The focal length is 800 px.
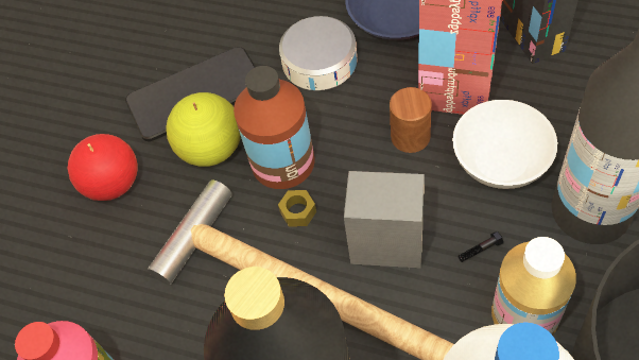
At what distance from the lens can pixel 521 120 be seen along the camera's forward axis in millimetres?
811

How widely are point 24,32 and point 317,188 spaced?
0.433 m

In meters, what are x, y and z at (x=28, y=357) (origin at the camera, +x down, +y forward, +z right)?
(0.135, 0.609, -0.221)

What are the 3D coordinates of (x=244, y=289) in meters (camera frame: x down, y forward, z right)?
(0.058, 0.426, -0.040)

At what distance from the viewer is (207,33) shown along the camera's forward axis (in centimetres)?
94.1

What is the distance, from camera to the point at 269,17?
3.100ft

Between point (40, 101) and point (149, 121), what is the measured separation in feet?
0.462

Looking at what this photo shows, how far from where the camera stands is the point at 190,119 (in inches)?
31.14

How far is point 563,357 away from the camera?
44.5 centimetres

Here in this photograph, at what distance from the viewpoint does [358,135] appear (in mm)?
845

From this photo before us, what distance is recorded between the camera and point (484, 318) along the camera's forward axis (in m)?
0.728

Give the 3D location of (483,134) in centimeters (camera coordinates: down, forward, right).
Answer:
(-4.7, 82.0, 17.0)

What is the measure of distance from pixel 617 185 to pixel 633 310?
0.424 ft

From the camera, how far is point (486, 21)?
71.7 cm

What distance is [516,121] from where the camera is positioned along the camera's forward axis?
32.04 inches
